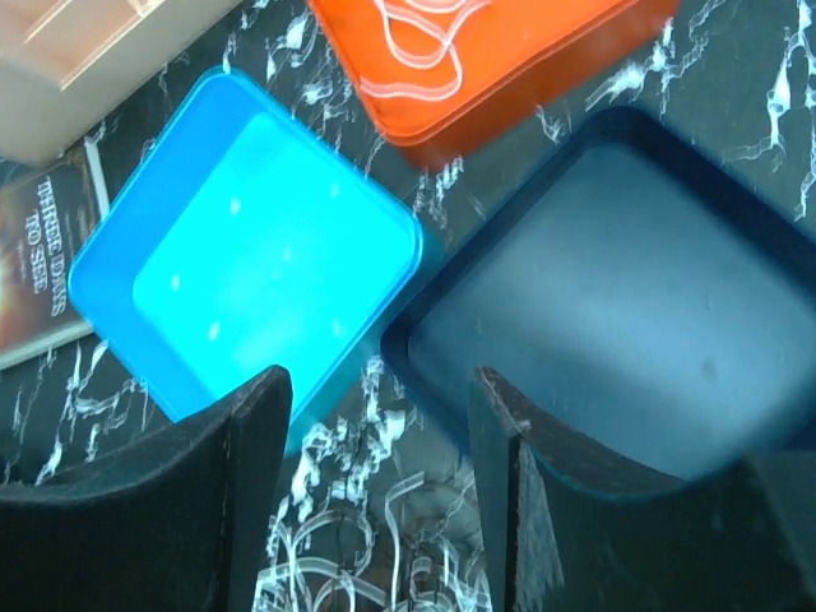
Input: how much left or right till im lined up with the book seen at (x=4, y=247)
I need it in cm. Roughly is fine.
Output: 30 cm left
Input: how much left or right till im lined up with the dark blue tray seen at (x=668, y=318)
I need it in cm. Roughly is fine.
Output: 15 cm right
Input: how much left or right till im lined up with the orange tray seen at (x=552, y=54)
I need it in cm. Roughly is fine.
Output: 9 cm right
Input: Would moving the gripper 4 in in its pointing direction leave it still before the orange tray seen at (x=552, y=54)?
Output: Yes
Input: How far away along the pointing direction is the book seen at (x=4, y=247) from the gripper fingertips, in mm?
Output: Around 236 mm
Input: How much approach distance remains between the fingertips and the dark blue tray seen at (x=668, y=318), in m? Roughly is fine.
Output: Around 0.10 m
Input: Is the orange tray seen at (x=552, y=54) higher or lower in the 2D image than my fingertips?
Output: Higher
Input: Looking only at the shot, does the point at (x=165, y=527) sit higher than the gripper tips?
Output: No
